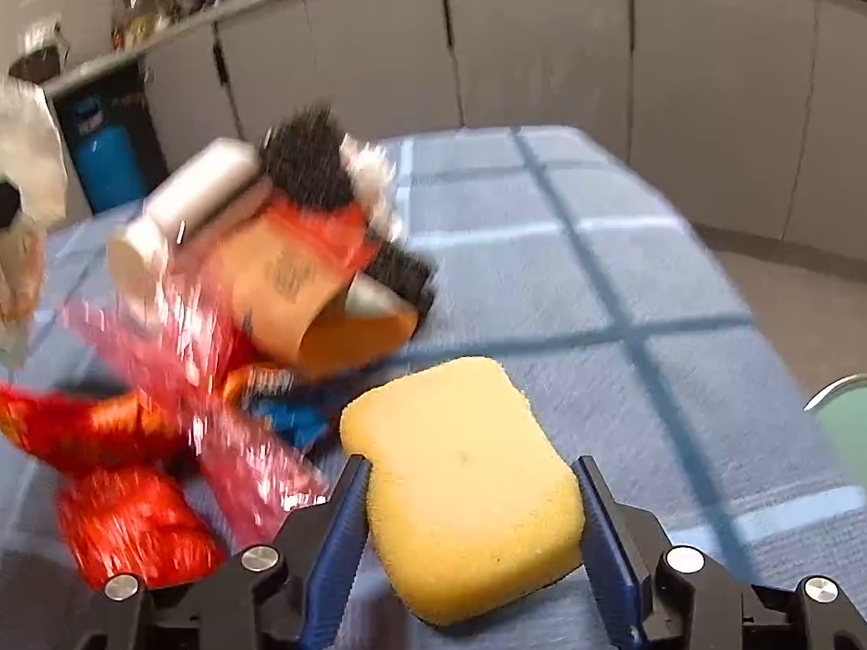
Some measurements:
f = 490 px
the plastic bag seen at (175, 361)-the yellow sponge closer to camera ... the yellow sponge
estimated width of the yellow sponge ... 4.9 centimetres
